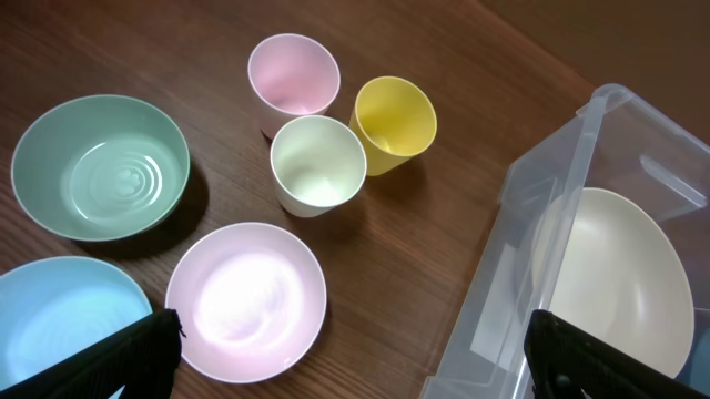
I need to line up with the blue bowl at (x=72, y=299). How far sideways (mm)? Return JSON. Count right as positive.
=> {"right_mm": -221}
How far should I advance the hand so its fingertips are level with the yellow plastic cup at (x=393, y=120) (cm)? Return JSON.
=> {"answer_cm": 29.6}
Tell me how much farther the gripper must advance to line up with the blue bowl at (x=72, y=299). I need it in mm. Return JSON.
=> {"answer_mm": 145}
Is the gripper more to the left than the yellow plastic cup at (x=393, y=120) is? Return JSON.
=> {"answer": true}
